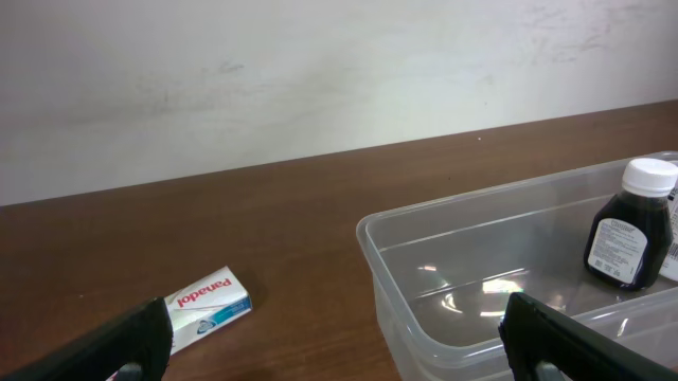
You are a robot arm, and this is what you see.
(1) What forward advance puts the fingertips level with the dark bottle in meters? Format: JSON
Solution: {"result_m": 0.161}
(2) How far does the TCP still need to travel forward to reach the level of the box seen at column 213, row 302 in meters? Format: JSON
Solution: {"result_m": 0.155}
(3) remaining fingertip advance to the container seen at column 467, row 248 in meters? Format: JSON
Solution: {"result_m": 0.178}
